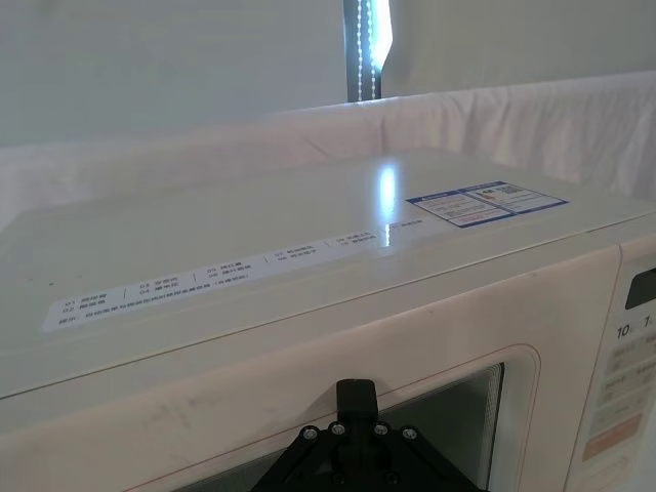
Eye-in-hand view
The distance from the camera to the surface at (116, 265) is 23.5 cm.
The distance of the surface at (362, 289) from the surface at (543, 155) is about 55.8 cm.
The Euclidean distance from the surface at (306, 218) to the surface at (116, 265) measures 12.3 cm.
The z-distance from the camera to the surface at (261, 139) is 45.4 cm.
How much farther the surface at (19, 230) is than the surface at (362, 289) from the camera: 12.8 cm.
From where the picture was taken, the surface at (306, 218) is about 28.5 cm away.
Of the surface at (543, 155) and the surface at (412, 376), the camera is closer to the surface at (412, 376).
